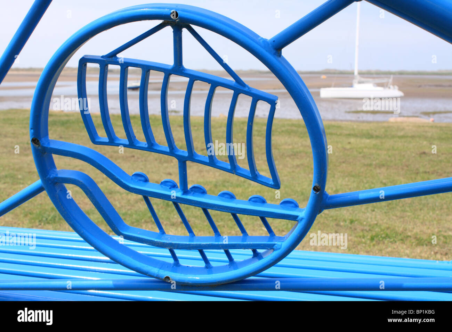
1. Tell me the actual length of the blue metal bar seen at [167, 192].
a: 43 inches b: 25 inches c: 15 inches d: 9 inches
c
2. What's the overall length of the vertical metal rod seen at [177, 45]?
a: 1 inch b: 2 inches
b
